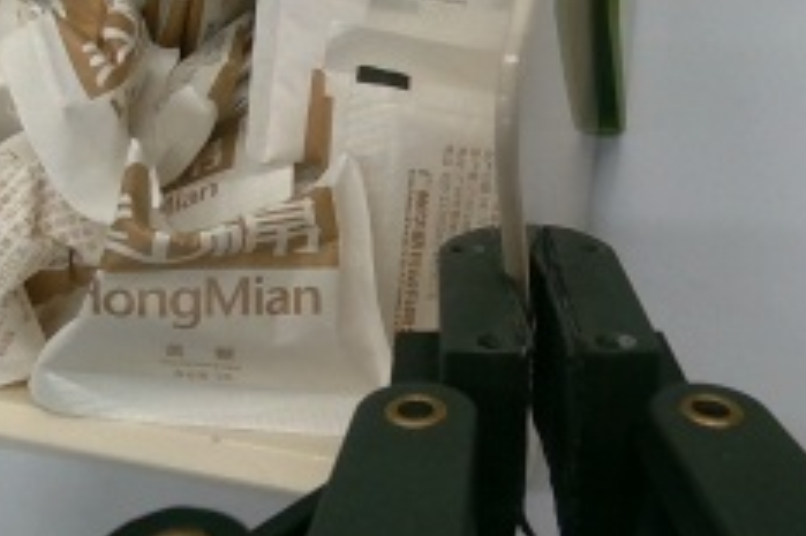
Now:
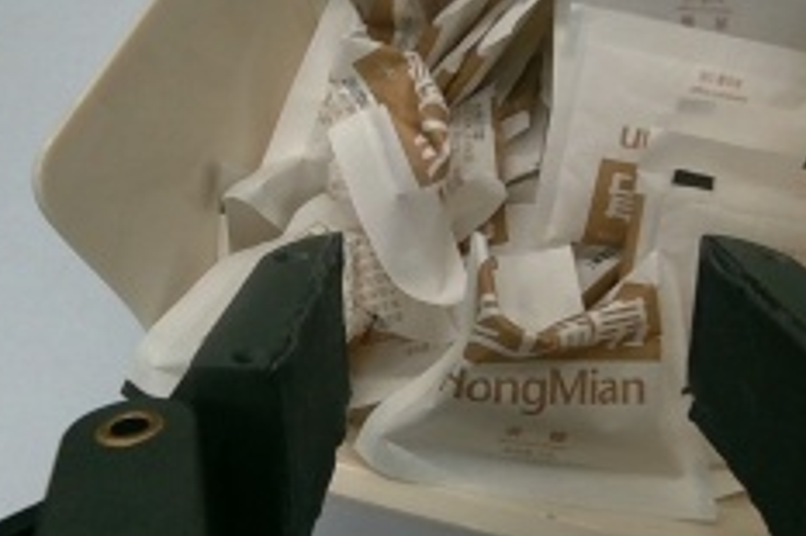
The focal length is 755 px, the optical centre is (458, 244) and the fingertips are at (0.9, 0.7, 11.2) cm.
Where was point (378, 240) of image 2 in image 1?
[50, 159]
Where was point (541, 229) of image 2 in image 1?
[259, 151]
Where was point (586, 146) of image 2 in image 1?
[295, 57]
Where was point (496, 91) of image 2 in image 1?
[243, 21]
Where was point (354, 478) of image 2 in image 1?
[15, 416]
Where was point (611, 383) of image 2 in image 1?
[280, 292]
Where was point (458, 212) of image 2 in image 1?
[169, 137]
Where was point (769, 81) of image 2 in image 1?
out of view
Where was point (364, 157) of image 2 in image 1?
[32, 69]
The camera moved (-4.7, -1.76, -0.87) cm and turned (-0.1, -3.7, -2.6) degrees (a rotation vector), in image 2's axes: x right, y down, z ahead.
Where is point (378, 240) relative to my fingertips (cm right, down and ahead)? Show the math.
Same point in image 1: (50, 159)
Lens distortion: small
With the camera's turn undone = (50, 159) rotated by (0.1, 3.7, 2.6) degrees = (115, 144)
Shift in x = 115 - 378 = -263 px
Pixels from centre = 115 - 458 = -343 px
Depth = (focal length × move right - pixels from centre × move ahead) / shift = (755 × (-4.7) - (-343) × (-0.87)) / (-263) = (-3548.5 - 298.41) / (-263) = -3846.91 / (-263) = 14.6 cm
Right of the camera = (x - centre x) × depth / focal length = (378 - 458) × 14.6 / 755 = -1.5 cm
Down from the camera = (y - centre y) × depth / focal length = (240 - 244) × 14.6 / 755 = -0.1 cm
From the fingertips = (right, down, depth) - fingertips = (-1.5, -0.1, 14.6) - (0.9, 0.7, 11.2) = (-2.4, -0.8, 3.4) cm
Would the fingertips close on that exact spot? no
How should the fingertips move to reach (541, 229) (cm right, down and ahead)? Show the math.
Same point in image 1: (259, 151)
Lens distortion: small
With the camera's turn undone = (259, 151) rotated by (0.1, 3.7, 2.6) degrees = (315, 143)
Shift in x = 315 - 541 = -226 px
Pixels from centre = 315 - 458 = -143 px
Depth = (focal length × move right - pixels from centre × move ahead) / shift = (755 × (-4.7) - (-143) × (-0.87)) / (-226) = (-3548.5 - 124.41) / (-226) = -3672.91 / (-226) = 16.3 cm
Right of the camera = (x - centre x) × depth / focal length = (541 - 458) × 16.3 / 755 = 1.8 cm
Down from the camera = (y - centre y) × depth / focal length = (229 - 244) × 16.3 / 755 = -0.3 cm
From the fingertips = (right, down, depth) - fingertips = (1.8, -0.3, 16.3) - (0.9, 0.7, 11.2) = (0.9, -1.0, 5.1) cm
Would the fingertips close on that exact spot? no
